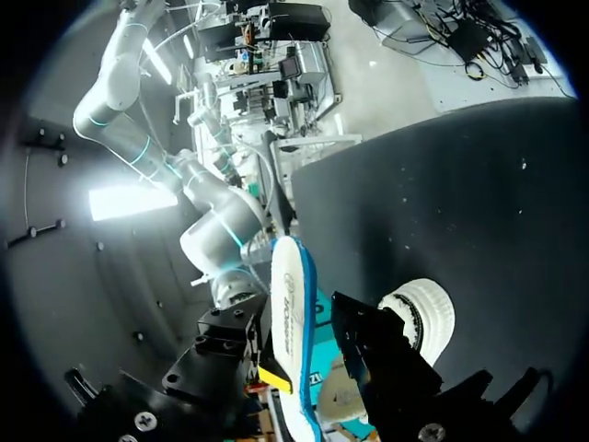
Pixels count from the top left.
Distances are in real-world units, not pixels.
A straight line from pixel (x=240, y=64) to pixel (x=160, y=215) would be 12.1 ft long.
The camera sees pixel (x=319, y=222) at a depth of 1.6 ft.
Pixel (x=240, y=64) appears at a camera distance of 10.0 ft.
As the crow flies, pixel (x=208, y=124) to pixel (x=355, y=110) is 3.6 ft.
